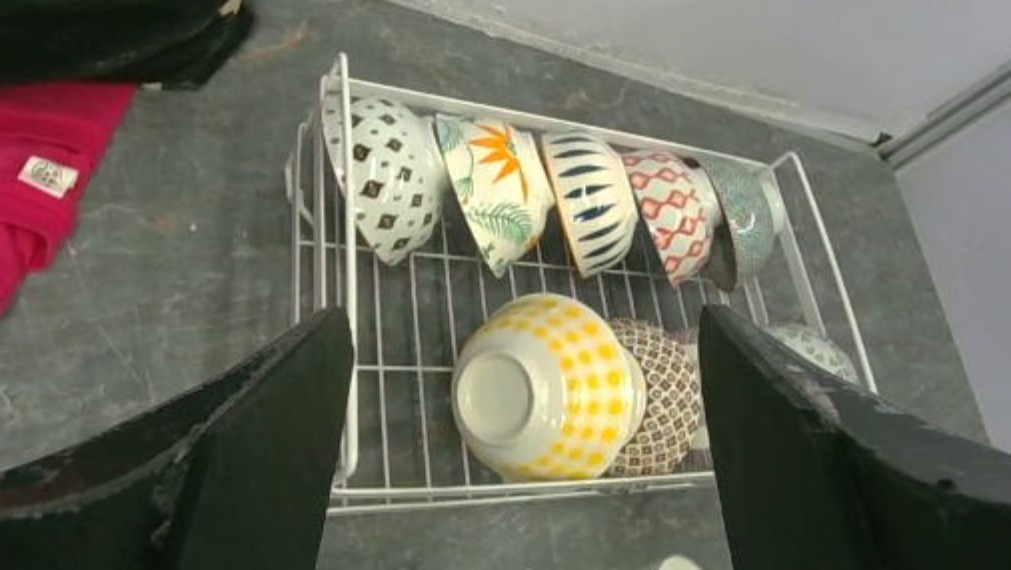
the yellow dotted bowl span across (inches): 4.3
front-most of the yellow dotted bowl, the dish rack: yellow dotted bowl
